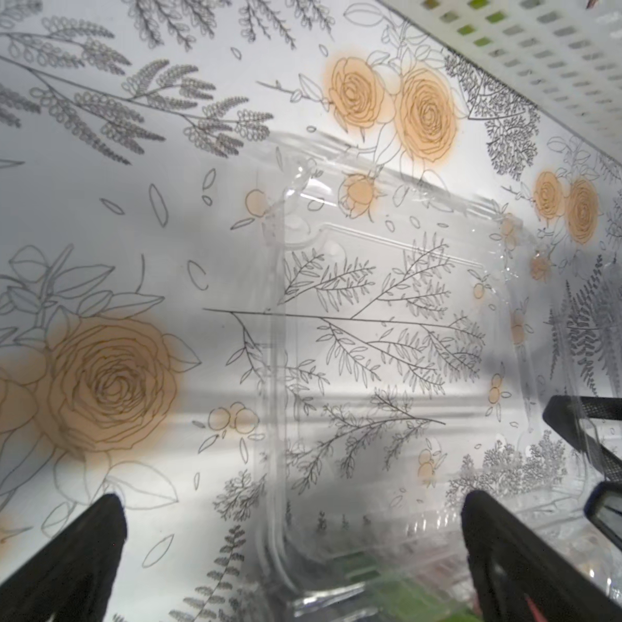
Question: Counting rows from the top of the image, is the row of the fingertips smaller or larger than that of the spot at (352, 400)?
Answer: Larger.

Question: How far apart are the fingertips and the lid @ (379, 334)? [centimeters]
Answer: Approximately 8.7 centimeters.

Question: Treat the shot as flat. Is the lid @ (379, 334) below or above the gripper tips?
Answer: Above.

